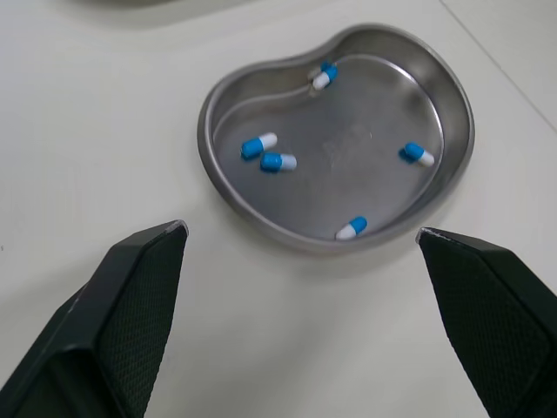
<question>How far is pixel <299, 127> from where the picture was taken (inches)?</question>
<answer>7.8 inches</answer>
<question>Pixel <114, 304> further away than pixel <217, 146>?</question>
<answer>no</answer>
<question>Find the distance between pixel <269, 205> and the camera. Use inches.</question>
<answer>7.0 inches</answer>
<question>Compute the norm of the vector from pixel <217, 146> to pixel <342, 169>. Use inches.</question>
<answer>2.9 inches</answer>
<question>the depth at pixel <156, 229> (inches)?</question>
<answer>3.5 inches</answer>
